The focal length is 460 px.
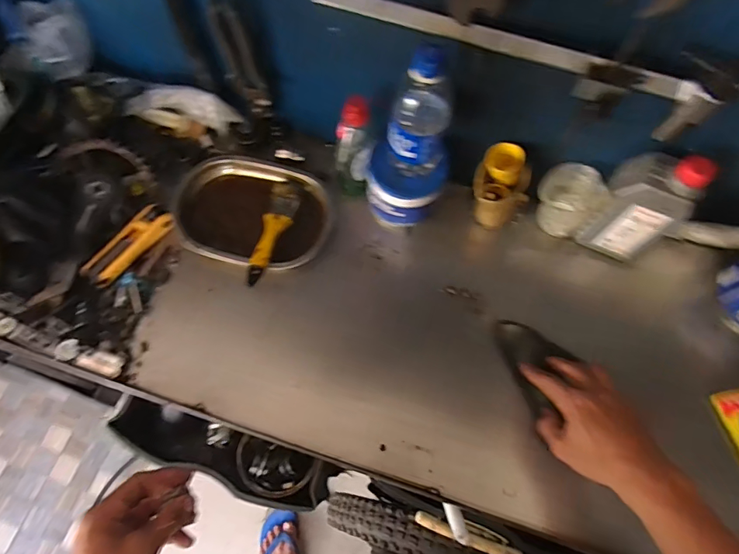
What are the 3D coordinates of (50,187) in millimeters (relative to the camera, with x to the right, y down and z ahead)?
(-401, -113, 579)

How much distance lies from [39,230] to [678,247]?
0.83 meters

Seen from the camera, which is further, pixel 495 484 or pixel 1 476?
pixel 1 476

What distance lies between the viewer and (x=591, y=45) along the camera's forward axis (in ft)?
1.39

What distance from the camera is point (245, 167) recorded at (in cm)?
64.8

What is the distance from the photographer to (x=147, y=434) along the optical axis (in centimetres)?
63.1

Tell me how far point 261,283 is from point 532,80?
0.41m

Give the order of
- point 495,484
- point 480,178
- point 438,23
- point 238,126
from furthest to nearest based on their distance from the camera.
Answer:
point 238,126, point 480,178, point 495,484, point 438,23

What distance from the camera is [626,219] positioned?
1.837 ft

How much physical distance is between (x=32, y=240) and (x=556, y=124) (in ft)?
2.10

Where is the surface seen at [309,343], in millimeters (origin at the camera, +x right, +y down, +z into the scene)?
(-75, 83, 577)

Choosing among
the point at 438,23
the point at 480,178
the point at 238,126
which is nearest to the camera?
the point at 438,23

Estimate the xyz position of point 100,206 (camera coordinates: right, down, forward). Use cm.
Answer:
(-35.8, -9.4, 61.3)

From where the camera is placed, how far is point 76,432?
1.33m

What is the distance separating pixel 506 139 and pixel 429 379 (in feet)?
1.03

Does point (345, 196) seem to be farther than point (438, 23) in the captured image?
Yes

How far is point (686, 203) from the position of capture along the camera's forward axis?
0.50 m

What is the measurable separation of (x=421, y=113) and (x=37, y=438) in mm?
1488

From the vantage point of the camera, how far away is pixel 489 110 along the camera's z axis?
547mm

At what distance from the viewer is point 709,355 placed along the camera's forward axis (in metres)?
0.63

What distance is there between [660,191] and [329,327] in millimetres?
411

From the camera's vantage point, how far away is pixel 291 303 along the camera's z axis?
59.2 centimetres

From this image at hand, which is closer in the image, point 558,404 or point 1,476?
point 558,404
